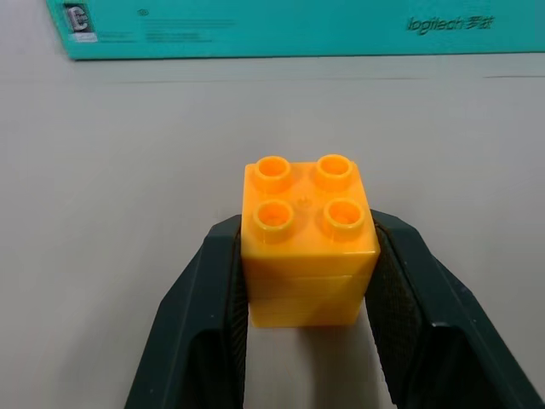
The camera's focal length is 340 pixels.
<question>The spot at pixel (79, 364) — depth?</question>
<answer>9 centimetres</answer>
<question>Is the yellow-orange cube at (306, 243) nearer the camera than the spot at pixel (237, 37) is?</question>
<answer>Yes</answer>
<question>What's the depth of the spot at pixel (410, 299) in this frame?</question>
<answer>6 centimetres</answer>
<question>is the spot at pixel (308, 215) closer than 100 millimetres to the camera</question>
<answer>Yes</answer>
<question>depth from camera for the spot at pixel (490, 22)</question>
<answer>22 centimetres</answer>
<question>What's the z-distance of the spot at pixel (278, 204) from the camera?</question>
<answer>8 centimetres</answer>
